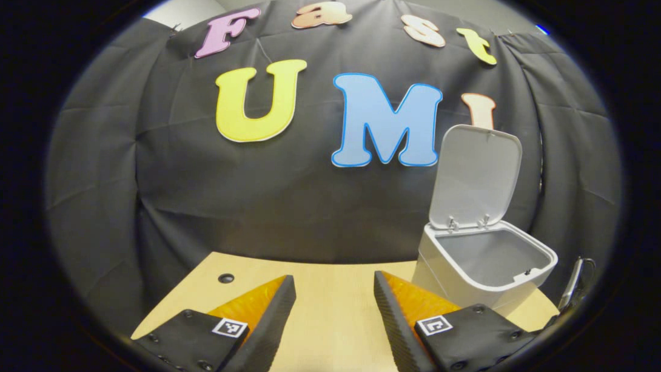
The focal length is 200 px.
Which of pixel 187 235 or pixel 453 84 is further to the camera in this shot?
pixel 187 235

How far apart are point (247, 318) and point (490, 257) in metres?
0.480

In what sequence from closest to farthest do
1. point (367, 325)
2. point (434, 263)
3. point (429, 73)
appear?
point (434, 263), point (367, 325), point (429, 73)

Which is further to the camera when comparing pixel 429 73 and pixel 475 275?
pixel 429 73

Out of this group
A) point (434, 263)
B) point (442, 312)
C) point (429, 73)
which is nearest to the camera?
point (442, 312)

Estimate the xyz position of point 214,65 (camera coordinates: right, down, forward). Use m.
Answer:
(-0.454, -0.543, 0.516)

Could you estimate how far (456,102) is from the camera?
0.557m

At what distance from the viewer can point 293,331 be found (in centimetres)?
33.5

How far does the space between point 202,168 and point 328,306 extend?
653mm

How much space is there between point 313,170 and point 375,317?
0.517 m

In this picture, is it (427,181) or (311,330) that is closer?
(311,330)

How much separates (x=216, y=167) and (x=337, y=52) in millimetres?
621

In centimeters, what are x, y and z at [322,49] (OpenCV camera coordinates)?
(-2.8, -54.8, 52.4)

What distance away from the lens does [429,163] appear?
1.951 feet

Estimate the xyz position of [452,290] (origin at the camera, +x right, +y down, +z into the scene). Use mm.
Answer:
(154, 149, 176)

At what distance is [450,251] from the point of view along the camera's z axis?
1.042 ft

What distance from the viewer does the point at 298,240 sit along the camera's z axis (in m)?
0.637

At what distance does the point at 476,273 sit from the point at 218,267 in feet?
2.618

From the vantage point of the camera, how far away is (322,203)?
24.09 inches

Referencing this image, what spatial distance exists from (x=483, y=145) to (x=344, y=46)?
59.3 centimetres

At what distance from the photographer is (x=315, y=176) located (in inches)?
23.45

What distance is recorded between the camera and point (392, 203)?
617 mm

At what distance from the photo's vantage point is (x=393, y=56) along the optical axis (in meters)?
0.528
